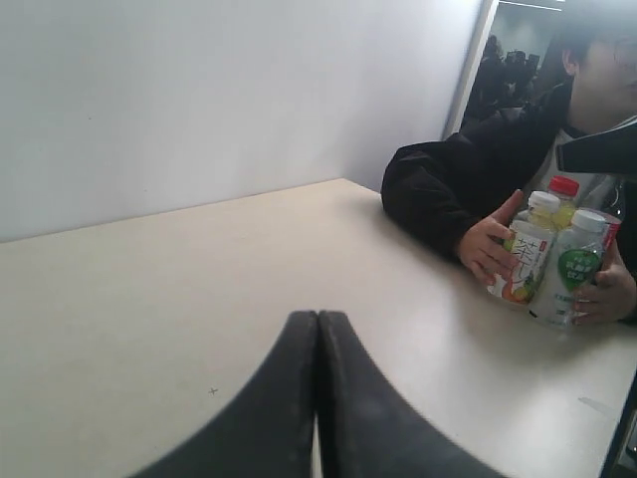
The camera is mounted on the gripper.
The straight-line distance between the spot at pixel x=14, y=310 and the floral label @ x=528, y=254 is 63.5cm.
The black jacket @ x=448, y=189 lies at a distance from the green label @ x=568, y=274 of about 28.5cm.
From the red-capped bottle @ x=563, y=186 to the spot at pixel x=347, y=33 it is 54.7cm.
